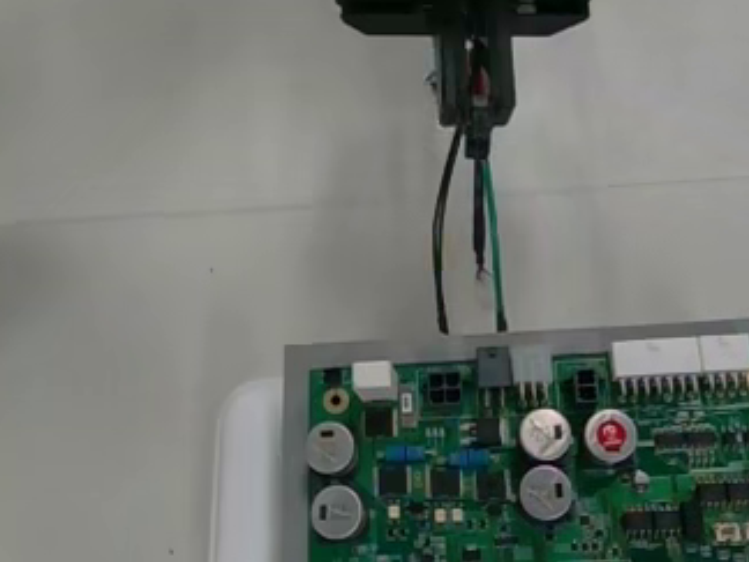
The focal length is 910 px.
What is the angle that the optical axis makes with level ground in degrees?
68
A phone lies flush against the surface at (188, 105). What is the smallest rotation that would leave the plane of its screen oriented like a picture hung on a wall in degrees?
90
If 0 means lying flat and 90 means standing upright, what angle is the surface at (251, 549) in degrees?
12
